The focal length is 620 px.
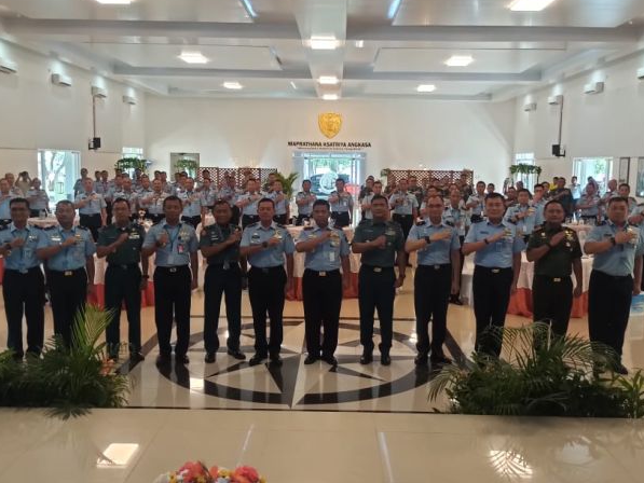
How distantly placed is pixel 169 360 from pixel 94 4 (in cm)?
738

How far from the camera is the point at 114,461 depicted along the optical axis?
3.08 m

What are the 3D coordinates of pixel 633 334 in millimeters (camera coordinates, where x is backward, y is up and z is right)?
(-6689, -1021, 3412)

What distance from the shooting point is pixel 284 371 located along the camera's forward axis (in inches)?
214

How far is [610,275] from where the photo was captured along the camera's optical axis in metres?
5.06

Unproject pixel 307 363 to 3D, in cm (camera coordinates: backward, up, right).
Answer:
(-558, -111, -13)

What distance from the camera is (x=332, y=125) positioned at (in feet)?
77.7

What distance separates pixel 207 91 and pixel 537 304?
63.8ft

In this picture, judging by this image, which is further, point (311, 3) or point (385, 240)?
point (311, 3)

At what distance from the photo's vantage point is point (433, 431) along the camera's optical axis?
11.5 ft

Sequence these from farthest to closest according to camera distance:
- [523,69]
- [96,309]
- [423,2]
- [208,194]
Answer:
1. [523,69]
2. [208,194]
3. [423,2]
4. [96,309]

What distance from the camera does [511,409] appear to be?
366 cm

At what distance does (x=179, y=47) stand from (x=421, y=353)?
1109 centimetres

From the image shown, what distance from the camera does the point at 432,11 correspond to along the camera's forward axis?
10672 millimetres

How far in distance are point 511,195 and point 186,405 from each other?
7.40m

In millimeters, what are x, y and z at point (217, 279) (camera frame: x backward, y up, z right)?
(-5464, -339, -925)

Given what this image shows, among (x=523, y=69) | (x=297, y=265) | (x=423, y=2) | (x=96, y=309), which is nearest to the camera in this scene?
(x=96, y=309)

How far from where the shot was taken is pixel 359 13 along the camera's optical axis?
36.3 feet

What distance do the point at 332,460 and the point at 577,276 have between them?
303 centimetres

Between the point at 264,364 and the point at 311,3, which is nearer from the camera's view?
the point at 264,364

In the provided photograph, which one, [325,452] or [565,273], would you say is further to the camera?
[565,273]

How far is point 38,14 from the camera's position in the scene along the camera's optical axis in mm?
11216

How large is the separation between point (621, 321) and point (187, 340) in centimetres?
378
